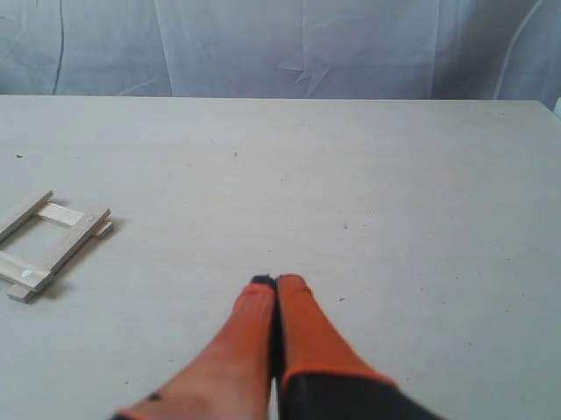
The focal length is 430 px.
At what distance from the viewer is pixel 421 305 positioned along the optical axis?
339 mm

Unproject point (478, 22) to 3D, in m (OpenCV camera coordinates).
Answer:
(0.321, -0.274, 0.704)

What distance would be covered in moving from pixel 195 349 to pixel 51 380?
95 mm

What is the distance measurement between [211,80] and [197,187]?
387 mm

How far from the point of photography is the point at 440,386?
0.28 m

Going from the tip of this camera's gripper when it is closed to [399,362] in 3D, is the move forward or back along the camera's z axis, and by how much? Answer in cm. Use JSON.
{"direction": "forward", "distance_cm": 17.8}

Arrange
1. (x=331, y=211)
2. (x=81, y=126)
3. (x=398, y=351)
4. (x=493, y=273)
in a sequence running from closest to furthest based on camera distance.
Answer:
(x=398, y=351) < (x=493, y=273) < (x=331, y=211) < (x=81, y=126)

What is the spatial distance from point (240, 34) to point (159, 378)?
607 mm

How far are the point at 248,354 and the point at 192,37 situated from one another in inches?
30.09

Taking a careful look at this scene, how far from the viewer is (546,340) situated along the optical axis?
1.022 feet

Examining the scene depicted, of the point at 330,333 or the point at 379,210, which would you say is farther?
the point at 379,210

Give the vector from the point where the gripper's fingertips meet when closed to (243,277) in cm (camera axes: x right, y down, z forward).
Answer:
(-3.0, 4.1, 24.4)

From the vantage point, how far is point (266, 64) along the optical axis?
0.78 metres

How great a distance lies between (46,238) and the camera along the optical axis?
1.336 ft

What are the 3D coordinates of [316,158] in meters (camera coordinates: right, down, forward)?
(0.046, -0.040, 0.531)

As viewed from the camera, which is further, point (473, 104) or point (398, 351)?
point (473, 104)

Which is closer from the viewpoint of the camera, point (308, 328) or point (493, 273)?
point (308, 328)

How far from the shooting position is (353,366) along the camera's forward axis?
75mm

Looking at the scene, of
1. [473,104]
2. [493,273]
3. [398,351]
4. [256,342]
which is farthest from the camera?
[473,104]

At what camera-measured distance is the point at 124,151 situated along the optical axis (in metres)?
0.55

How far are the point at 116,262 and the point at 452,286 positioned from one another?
0.29 m

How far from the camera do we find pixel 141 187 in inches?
18.87

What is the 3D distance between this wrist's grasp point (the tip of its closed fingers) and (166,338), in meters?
0.23

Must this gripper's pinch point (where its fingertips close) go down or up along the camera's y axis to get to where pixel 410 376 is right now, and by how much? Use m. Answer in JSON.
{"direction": "down", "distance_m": 0.092}

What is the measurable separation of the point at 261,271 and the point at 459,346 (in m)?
0.16

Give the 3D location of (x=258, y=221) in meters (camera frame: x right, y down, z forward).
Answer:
(-0.021, 0.030, 0.427)

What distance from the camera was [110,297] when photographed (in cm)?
34.8
